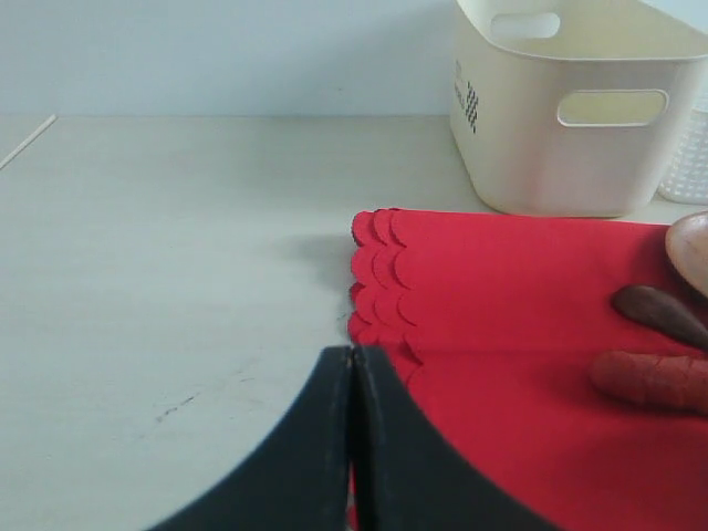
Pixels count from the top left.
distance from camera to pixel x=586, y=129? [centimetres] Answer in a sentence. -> From where the picture was taken, pixel x=586, y=129 is about 42.1 cm away.
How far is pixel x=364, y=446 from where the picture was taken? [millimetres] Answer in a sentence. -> The distance from the camera to pixel x=364, y=446 is 89 mm.
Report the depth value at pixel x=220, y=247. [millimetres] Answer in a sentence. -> The z-distance from the camera to pixel x=220, y=247 is 449 mm.
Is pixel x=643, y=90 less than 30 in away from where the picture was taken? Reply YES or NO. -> YES
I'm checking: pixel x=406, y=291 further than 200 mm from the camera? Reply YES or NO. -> YES
